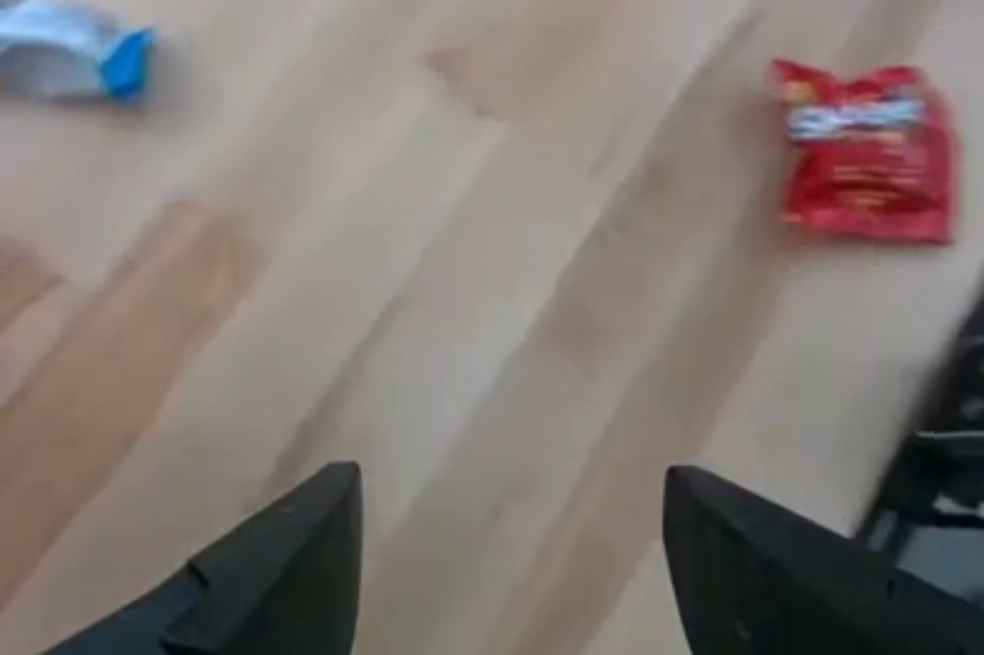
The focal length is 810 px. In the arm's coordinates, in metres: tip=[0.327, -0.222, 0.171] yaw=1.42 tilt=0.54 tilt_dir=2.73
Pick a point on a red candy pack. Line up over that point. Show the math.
Red candy pack: at (870, 125)
Going straight down, the gripper lands at: (394, 501)
Offset right in the picture ≈ 0.176 m
Offset up in the picture ≈ 0.139 m
Picture right, in the arm's axes = (cos(yaw), sin(yaw)) = (cos(1.42), sin(1.42)) = (0.150, 0.989)
Picture up, in the arm's axes = (-sin(yaw), cos(yaw)) = (-0.989, 0.150)
Move = offset right * picture right + offset up * picture up = 0.176 * (0.150, 0.989) + 0.139 * (-0.989, 0.150) = (-0.111, 0.195) m
Target = tip + move = (0.327, -0.222) + (-0.111, 0.195) = (0.216, -0.027) m
Distance to move = sqrt((-0.111)^2 + 0.195^2) = 0.224 m
Already lined up (within 0.02 m)? 0.224 >= 0.02, so no
